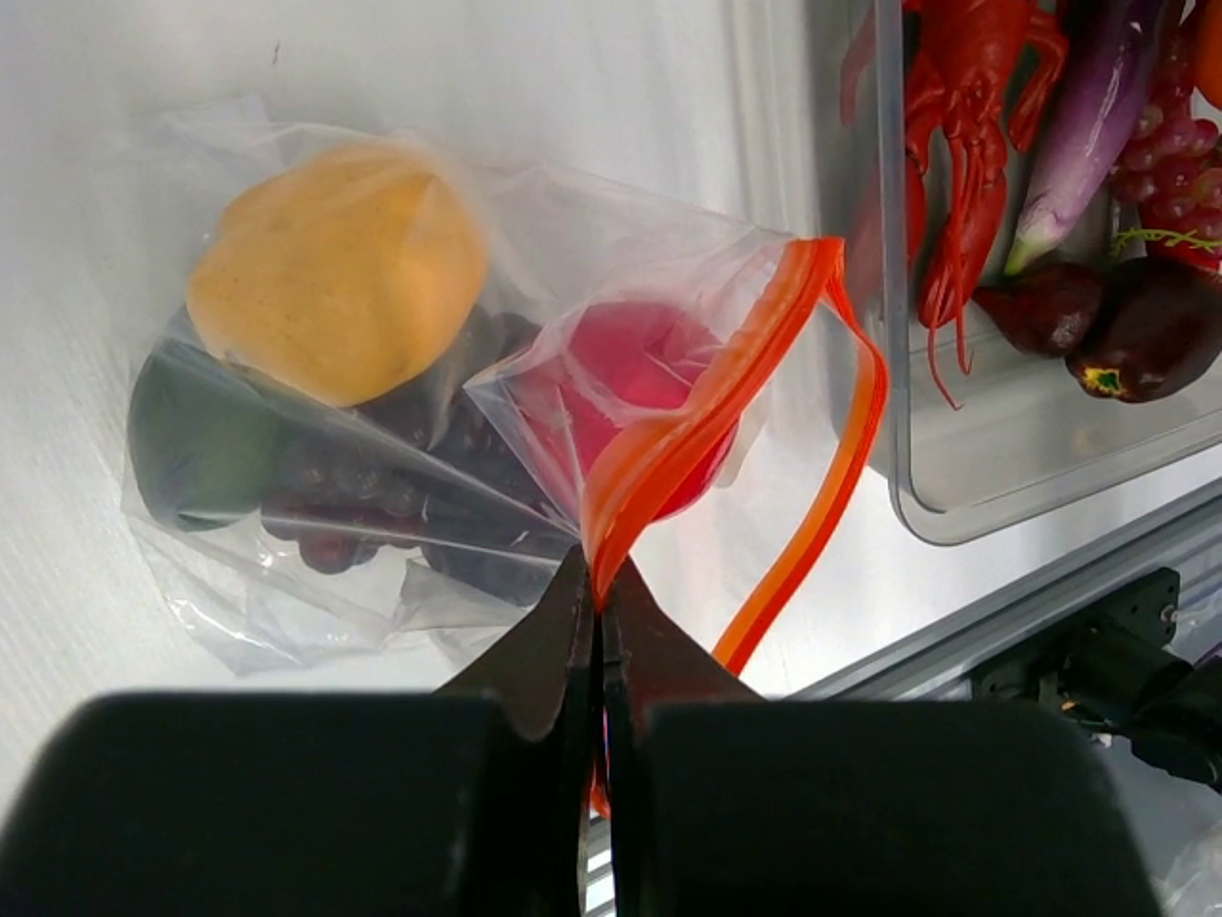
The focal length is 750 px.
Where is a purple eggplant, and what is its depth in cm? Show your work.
Position in the image: (1104, 86)
Endpoints: (1048, 124), (1121, 149)
Size in the image = √((1121 − 1048)² + (149 − 124)²) = 77 px
Actual size ≈ 3.9 cm
Depth = focal length × actual size / size in the image = 750 × 3.9 / 77 = 38.0 cm
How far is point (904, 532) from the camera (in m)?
0.46
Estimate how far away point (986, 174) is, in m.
0.36
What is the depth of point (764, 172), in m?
0.36
